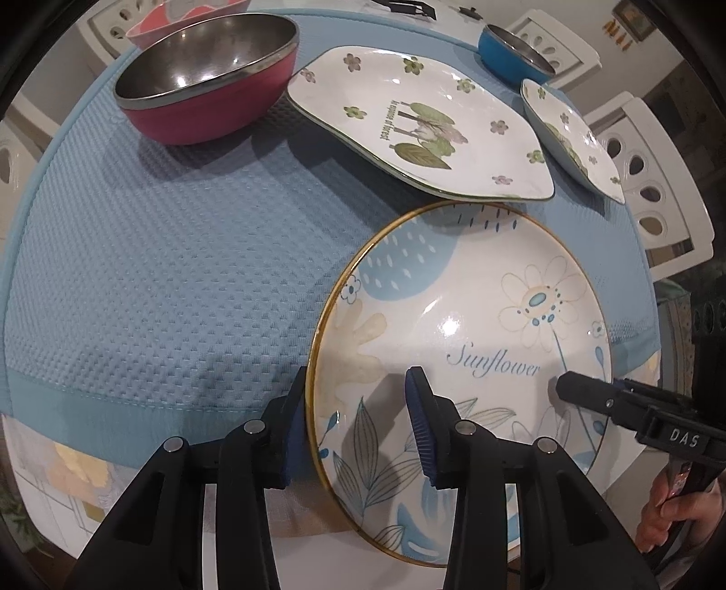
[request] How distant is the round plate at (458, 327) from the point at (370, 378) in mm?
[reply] About 55mm
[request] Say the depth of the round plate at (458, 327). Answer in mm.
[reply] About 138mm
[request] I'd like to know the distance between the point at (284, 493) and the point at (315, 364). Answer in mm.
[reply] About 69mm
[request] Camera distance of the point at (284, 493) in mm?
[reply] About 106mm
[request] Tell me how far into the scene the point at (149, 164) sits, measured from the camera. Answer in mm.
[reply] About 128mm
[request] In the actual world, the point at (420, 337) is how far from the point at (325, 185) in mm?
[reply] About 98mm
